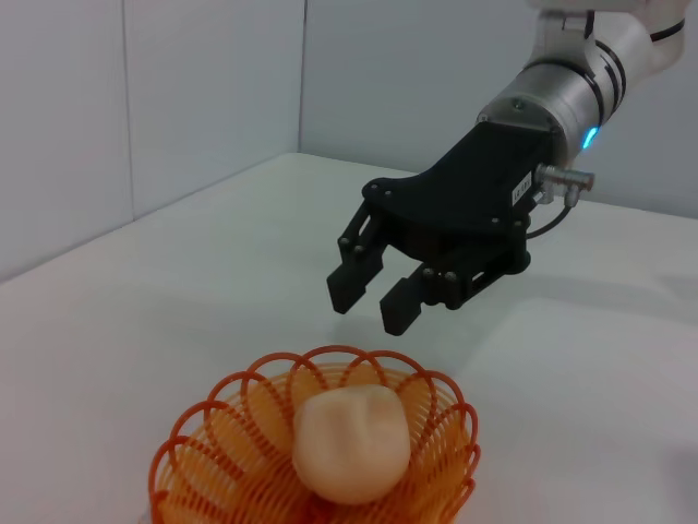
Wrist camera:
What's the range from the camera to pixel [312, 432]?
12.4 inches or so.

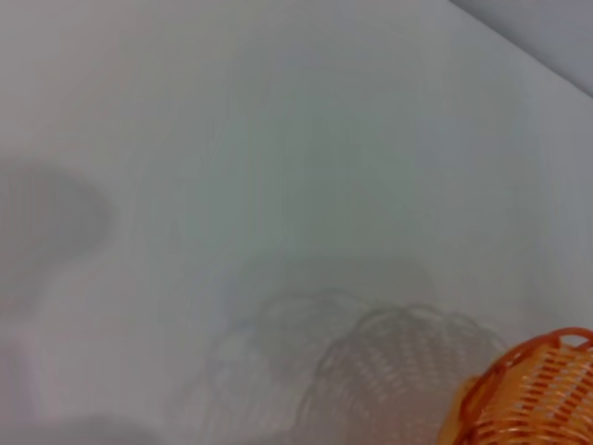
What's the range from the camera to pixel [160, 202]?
8.2 inches or so.

